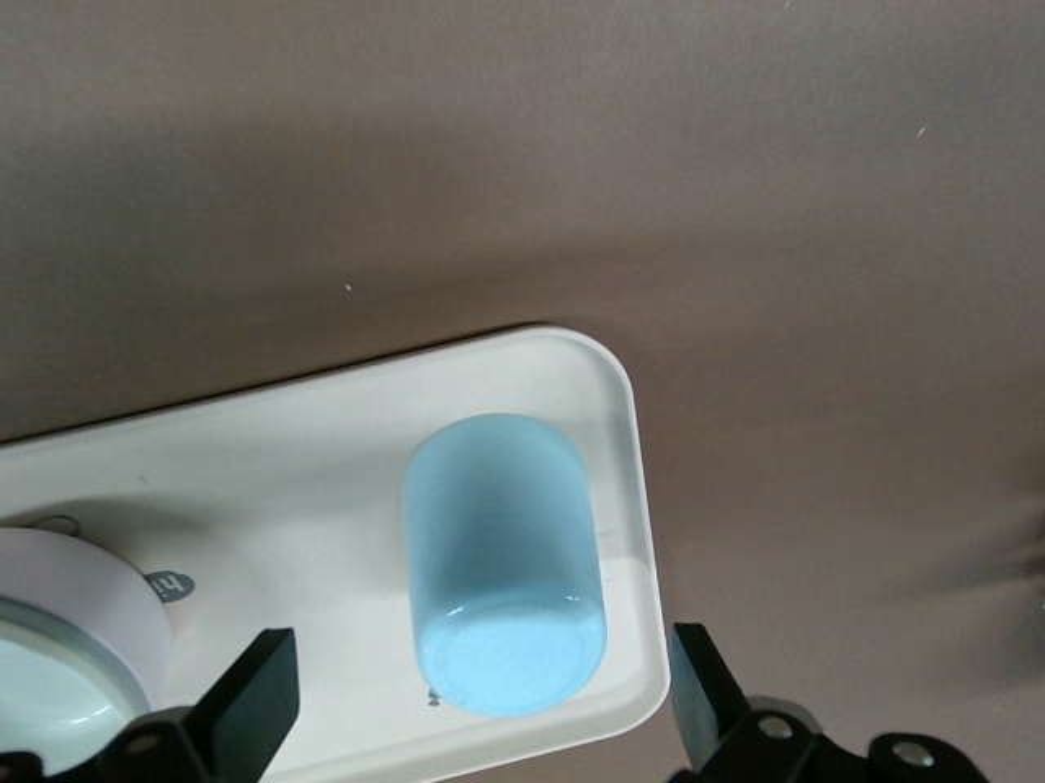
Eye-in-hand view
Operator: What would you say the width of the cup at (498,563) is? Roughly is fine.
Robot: 6 cm
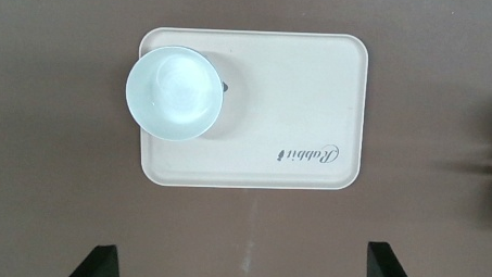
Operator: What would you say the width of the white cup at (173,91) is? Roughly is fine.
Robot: 12 cm
